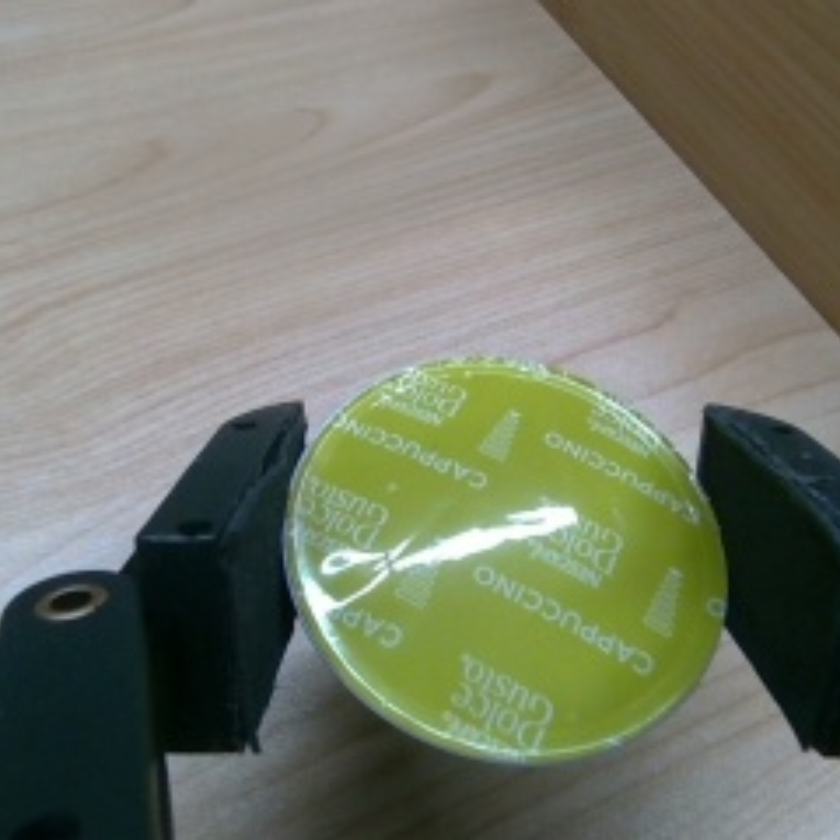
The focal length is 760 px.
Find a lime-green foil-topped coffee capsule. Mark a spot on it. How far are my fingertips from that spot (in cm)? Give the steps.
Where the fingertips would meet: at (491, 470), depth ≈ 11.4 cm
Lime-green foil-topped coffee capsule: at (505, 565), depth ≈ 7.5 cm
Forward = object depth - fingertip depth = 7.5 - 11.4 = -3.9 cm
Right of the fingertips ≈ -0.2 cm
Down from the fingertips ≈ 0.7 cm
Straight-line distance = sqrt(forward^2 + right^2 + down^2) = sqrt((-3.9)^2 + (-0.2)^2 + 0.7^2) = 4.0 cm
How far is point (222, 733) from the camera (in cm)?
7.1
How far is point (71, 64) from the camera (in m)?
0.204
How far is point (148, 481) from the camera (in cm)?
14.2
